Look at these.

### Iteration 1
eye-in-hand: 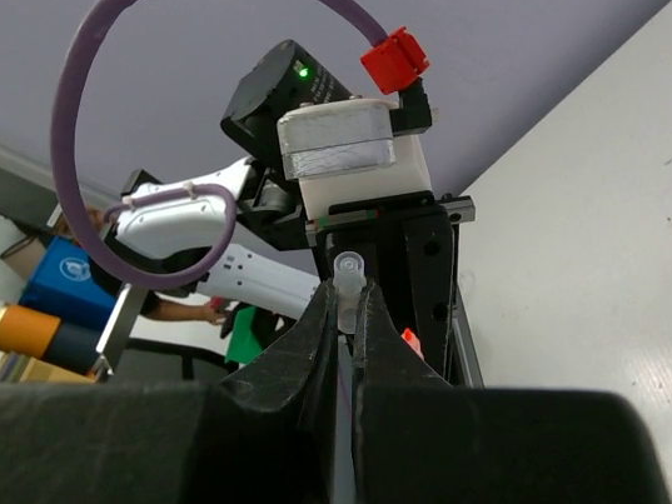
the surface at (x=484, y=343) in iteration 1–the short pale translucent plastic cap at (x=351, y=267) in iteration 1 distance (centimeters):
53.2

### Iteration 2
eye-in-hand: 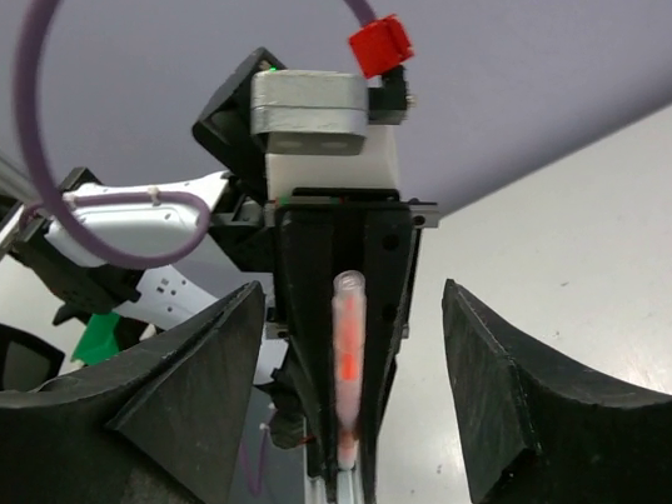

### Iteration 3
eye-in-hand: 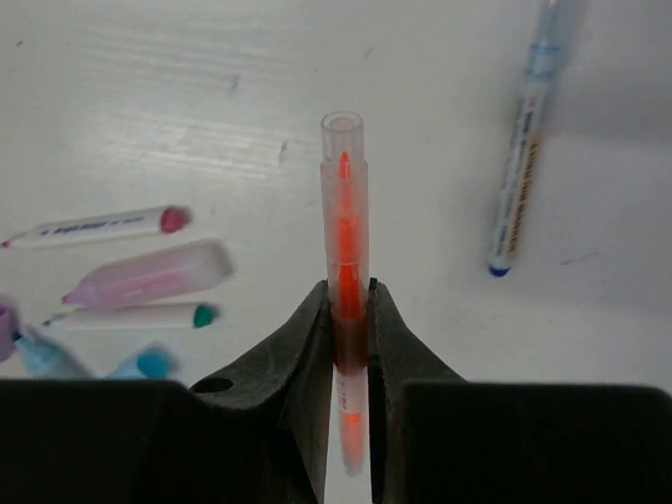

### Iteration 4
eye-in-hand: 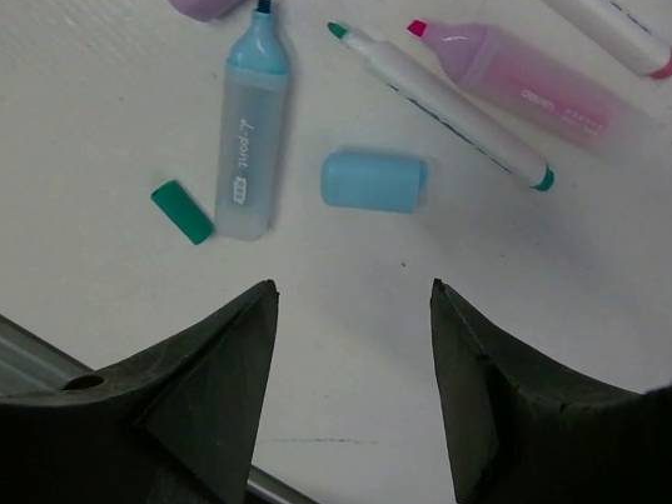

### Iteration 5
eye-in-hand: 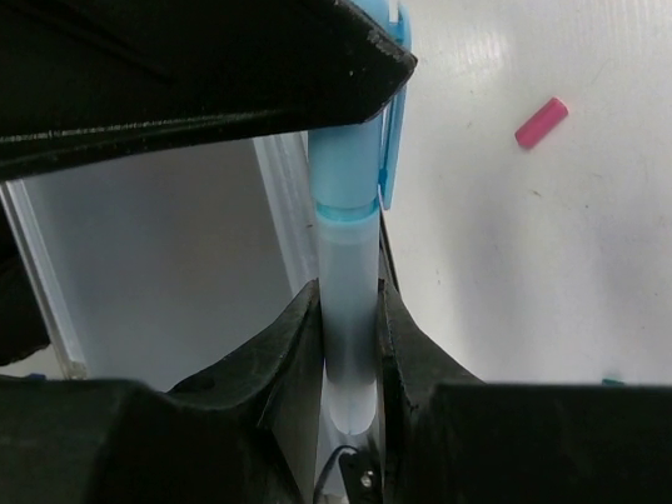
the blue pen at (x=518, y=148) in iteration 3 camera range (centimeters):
19.9
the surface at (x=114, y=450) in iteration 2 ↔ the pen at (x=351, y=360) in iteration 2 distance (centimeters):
11.9
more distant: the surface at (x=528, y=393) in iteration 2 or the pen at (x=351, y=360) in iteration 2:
pen at (x=351, y=360) in iteration 2
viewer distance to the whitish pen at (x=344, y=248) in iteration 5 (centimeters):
10.4
